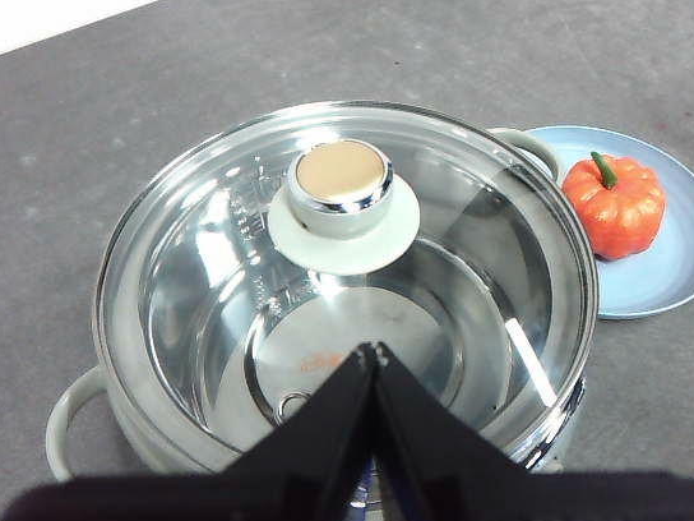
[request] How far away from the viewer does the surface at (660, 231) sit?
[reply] about 17.8 in
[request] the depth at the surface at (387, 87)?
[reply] about 23.3 in
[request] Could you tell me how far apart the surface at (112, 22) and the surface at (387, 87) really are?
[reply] about 13.8 in
